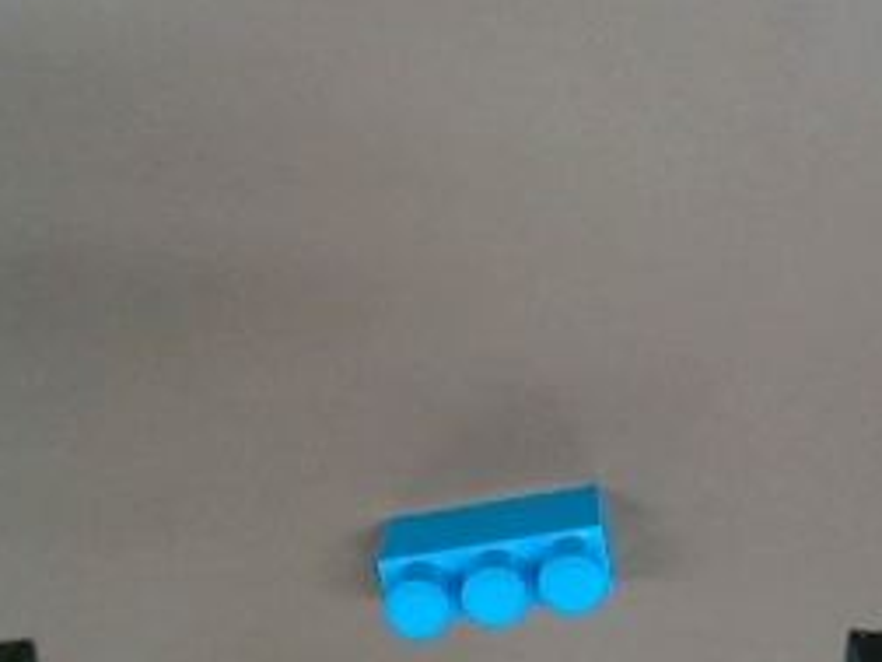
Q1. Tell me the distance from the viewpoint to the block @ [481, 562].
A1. roughly 55.8 centimeters

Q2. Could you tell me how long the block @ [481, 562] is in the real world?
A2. roughly 9.5 centimeters

